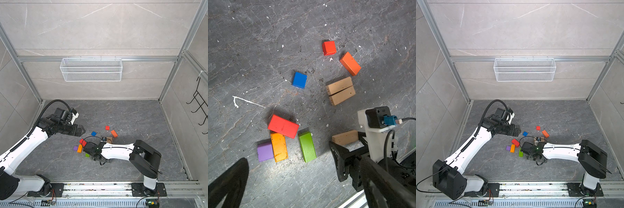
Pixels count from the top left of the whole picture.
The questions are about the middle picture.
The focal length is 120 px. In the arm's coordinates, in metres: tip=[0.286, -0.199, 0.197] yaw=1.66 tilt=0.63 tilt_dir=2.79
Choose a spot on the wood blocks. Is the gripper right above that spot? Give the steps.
Wood blocks: at (283, 126)
Where the gripper would land: (281, 131)
Gap right in the image ≈ 0.003 m
Gap up in the image ≈ 0.011 m
Image right, in the arm's axes = (cos(yaw), sin(yaw)) = (cos(1.66), sin(1.66)) = (-0.089, 0.996)
Image up, in the arm's axes = (-sin(yaw), cos(yaw)) = (-0.996, -0.089)
Move = gap right * image right + gap up * image up = 0.003 * (-0.089, 0.996) + 0.011 * (-0.996, -0.089) = (-0.011, 0.002) m
New position = tip + move = (0.286, -0.199) + (-0.011, 0.002) = (0.275, -0.197) m
Distance to move = sqrt((-0.011)^2 + 0.002^2) = 0.011 m
Lined up (within 0.02 m)? 0.011 < 0.02, so yes
